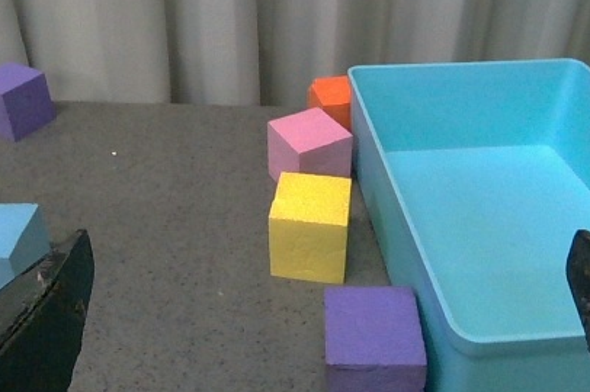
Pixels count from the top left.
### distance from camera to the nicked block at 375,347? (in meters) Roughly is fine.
0.34 m.

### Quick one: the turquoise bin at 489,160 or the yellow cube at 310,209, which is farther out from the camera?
The turquoise bin.

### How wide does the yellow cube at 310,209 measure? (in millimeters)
58 mm.

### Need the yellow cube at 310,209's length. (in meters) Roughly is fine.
0.08 m.

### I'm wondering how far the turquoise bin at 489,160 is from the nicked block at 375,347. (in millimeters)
320 mm.

